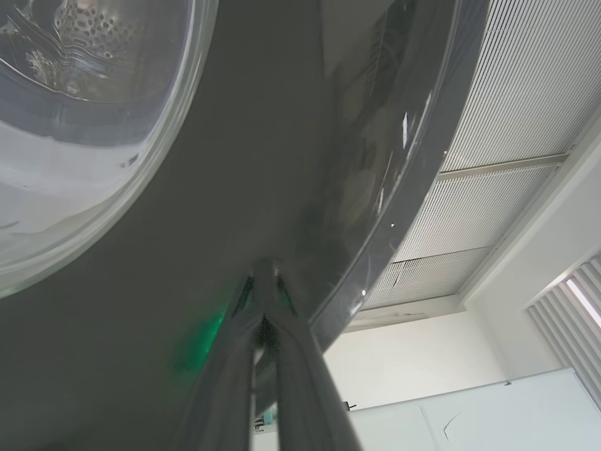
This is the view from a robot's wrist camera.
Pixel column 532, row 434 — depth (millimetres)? 1178 mm.
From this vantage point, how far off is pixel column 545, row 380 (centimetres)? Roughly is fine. 129 cm.
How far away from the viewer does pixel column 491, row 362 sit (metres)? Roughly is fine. 2.27 m.
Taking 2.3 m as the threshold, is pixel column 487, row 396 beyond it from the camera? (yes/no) No.
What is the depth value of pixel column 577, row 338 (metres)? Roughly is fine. 1.87 m.
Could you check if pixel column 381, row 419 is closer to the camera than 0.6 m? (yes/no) No.
